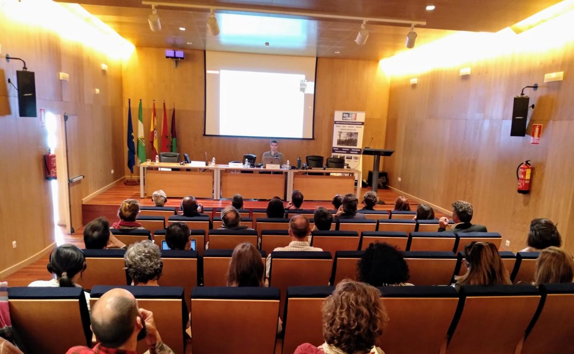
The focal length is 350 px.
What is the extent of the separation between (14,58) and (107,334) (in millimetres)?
4606

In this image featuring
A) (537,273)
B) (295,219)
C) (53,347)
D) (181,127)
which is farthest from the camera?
(181,127)

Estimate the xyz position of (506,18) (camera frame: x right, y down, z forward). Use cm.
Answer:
(313, -226, 492)

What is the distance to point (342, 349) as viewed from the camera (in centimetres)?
137

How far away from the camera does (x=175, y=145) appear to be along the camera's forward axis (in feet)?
32.0

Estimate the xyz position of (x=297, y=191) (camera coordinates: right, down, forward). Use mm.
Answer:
(159, 220, 5086)

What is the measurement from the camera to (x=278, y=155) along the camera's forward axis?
8.28 m

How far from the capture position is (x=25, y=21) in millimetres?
4672

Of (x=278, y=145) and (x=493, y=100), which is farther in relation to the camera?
(x=278, y=145)

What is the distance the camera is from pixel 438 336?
7.00 feet

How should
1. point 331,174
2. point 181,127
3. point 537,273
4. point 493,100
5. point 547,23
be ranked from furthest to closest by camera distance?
point 181,127, point 331,174, point 493,100, point 547,23, point 537,273

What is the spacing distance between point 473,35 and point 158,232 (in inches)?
257

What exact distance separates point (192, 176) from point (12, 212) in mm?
3473

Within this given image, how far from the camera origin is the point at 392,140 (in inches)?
397

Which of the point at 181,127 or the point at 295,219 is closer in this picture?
the point at 295,219

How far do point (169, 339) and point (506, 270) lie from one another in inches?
87.0

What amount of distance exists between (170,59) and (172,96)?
1.00 m

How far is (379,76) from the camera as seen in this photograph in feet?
33.6

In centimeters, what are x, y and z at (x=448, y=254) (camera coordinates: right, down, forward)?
(135, 65, 290)

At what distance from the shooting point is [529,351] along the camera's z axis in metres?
2.32

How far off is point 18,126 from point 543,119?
7.22m

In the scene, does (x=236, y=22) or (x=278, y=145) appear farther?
(x=278, y=145)

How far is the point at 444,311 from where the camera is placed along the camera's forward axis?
80.7 inches
